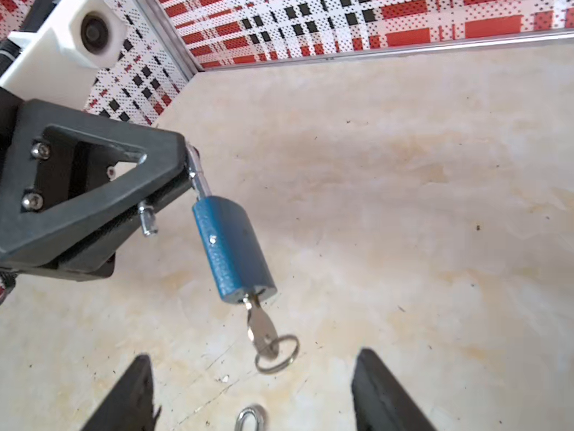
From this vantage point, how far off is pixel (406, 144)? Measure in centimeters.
approx. 43.2 centimeters
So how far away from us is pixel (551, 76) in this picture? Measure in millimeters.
approx. 404 millimeters
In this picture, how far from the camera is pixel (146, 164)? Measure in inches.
approx. 5.5 inches
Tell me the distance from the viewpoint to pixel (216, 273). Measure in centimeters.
approx. 12.4 centimeters
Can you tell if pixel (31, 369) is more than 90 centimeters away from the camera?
no
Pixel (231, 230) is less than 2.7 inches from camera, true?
no
